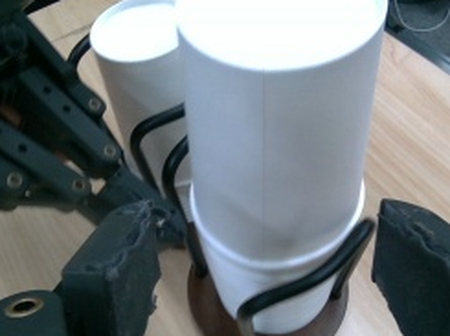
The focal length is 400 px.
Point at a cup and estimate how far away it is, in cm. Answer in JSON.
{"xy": [280, 44], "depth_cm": 11.0}
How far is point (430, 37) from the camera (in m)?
1.253
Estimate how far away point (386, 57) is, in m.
0.384
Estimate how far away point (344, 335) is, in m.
0.257
